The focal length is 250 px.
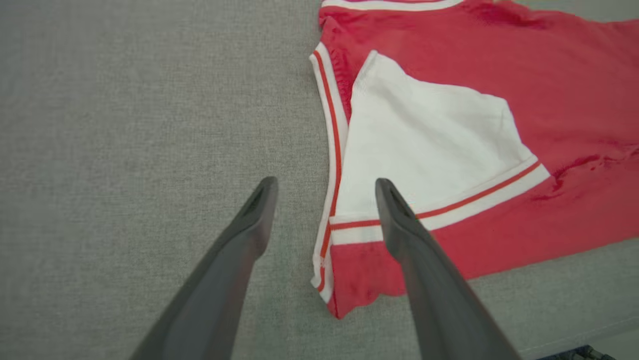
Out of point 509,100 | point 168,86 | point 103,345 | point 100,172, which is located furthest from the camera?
point 509,100

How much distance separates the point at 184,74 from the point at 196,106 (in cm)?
3.1

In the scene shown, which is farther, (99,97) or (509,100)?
(509,100)

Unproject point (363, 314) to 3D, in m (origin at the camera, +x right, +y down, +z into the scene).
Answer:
(0.028, 0.088, 0.147)

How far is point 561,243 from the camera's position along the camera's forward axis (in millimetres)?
166

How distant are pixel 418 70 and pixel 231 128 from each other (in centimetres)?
15.7

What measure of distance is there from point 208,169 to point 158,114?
5.7 cm

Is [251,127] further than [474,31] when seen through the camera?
No

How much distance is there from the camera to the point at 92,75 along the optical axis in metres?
0.18

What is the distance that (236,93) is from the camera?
180mm

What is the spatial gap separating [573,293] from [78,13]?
0.46 m

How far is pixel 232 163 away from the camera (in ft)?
0.53

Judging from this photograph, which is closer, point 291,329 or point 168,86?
point 291,329

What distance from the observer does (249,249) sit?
0.08 meters

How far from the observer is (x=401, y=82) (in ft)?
0.59

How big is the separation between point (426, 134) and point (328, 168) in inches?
2.94

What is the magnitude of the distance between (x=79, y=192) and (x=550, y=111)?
36.0 cm

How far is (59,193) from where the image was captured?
148 mm

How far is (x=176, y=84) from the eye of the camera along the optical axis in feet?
0.59

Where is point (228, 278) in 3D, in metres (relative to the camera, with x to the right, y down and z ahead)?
(-0.024, 0.029, 0.065)

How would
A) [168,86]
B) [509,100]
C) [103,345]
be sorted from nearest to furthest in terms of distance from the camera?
[103,345], [168,86], [509,100]

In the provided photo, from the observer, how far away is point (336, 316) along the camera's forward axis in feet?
0.47

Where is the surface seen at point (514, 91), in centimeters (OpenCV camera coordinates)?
(16.9, -6.7, 20.5)
